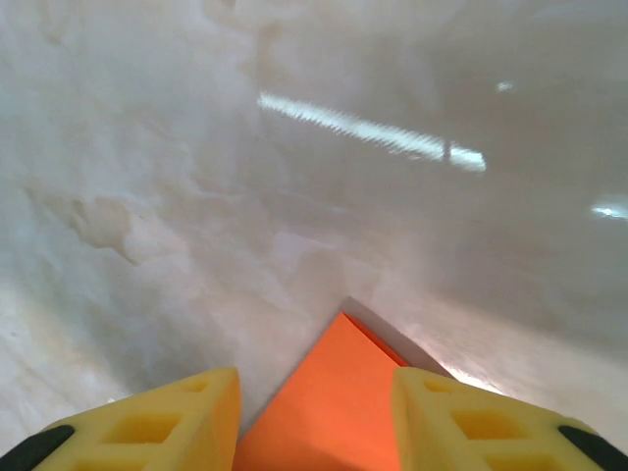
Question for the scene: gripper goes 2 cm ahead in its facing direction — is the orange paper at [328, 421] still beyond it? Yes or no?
Yes
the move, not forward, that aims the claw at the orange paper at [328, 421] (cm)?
0.5 to the right, then 5.0 down
